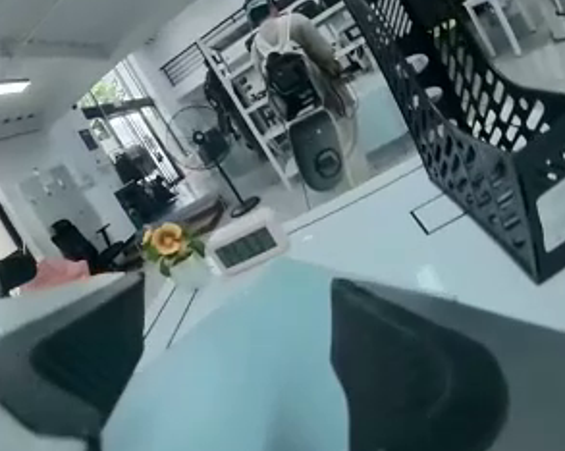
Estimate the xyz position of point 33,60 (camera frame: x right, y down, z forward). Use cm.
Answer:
(-265.3, -160.8, 206.0)

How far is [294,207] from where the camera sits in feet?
9.524

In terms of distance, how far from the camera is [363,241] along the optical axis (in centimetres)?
43.0

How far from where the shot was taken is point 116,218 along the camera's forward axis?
4384mm

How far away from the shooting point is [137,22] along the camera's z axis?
9.227 feet

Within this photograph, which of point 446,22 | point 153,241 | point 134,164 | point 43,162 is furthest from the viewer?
point 134,164

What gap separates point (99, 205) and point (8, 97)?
2156 mm

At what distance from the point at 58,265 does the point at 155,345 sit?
11.182 feet

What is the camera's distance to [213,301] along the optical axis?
510 millimetres

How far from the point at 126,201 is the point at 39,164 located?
156.7 cm

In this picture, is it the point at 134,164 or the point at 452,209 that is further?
the point at 134,164

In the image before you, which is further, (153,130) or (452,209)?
(153,130)

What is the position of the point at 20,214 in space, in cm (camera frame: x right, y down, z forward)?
(-349.9, 8.6, 307.3)

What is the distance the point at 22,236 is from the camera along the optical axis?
3201 millimetres

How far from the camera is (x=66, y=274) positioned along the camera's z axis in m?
2.835

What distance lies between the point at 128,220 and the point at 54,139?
1.892 meters

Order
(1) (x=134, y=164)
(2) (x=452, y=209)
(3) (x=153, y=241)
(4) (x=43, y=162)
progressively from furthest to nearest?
1. (1) (x=134, y=164)
2. (4) (x=43, y=162)
3. (3) (x=153, y=241)
4. (2) (x=452, y=209)

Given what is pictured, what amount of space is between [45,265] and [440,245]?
3.881m

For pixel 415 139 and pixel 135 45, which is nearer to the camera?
pixel 415 139

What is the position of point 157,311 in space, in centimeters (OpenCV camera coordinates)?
(-24.9, 18.7, 58.0)

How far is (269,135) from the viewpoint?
311.8 cm

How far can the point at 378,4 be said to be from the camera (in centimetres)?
33.3

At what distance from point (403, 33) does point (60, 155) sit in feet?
17.229
